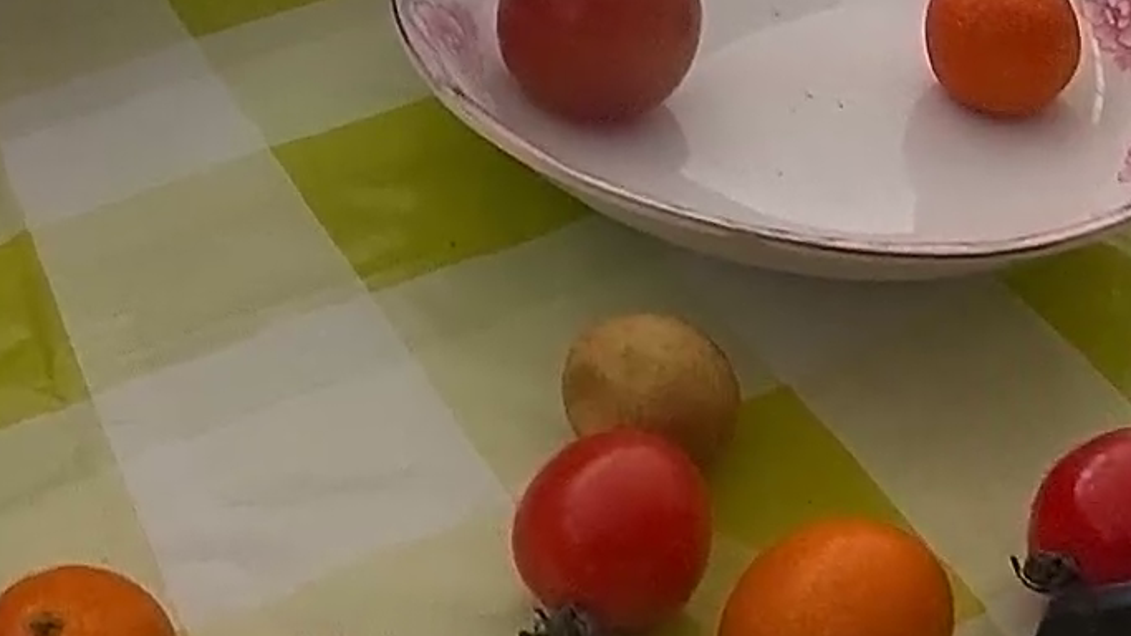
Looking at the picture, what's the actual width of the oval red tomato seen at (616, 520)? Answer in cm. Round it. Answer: 3 cm
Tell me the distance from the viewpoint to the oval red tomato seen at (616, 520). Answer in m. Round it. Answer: 0.17 m
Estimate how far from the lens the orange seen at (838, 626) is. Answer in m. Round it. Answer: 0.15 m
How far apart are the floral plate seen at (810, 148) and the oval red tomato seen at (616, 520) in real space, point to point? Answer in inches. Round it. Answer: 5 in
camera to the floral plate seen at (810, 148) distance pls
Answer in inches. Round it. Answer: 10 in
